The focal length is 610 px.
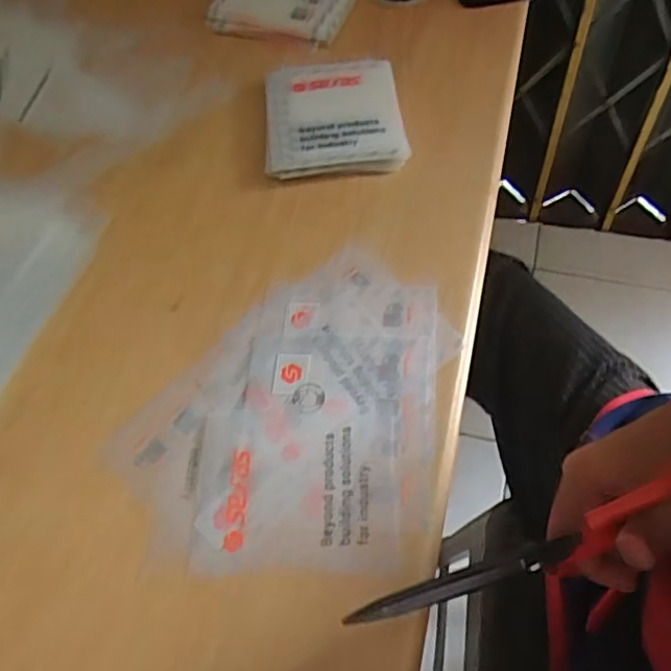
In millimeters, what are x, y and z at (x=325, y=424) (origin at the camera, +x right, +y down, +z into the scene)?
(-5, 52, 363)

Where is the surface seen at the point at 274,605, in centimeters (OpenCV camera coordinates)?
(-3.0, 13.6, 31.9)

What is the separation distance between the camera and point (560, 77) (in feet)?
3.545

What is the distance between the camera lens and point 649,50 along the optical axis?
0.999 metres

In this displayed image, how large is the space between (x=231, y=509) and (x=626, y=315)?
1.127 meters

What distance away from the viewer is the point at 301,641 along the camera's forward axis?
0.307m

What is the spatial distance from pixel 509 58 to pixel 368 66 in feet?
0.445

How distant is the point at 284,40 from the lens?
1.729 ft

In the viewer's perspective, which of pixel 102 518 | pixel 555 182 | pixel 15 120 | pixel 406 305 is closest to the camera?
pixel 102 518

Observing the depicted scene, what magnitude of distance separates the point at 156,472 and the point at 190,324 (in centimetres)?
9.7

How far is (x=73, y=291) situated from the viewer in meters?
0.425

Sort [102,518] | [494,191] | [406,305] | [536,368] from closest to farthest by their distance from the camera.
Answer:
1. [102,518]
2. [406,305]
3. [494,191]
4. [536,368]

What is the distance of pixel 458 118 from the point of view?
539mm

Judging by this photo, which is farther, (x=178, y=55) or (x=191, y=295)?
(x=178, y=55)

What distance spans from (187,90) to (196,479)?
33.1 centimetres

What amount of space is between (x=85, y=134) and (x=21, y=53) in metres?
0.116

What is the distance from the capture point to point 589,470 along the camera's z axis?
12.64 inches

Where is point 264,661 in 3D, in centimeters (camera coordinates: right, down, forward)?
(-3.3, 15.5, 30.4)

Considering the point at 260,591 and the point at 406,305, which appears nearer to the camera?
the point at 260,591

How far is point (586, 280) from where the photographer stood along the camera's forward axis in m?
1.280

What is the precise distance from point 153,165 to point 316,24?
196 mm

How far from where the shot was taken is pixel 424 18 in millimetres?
543

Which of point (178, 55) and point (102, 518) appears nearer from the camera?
point (102, 518)
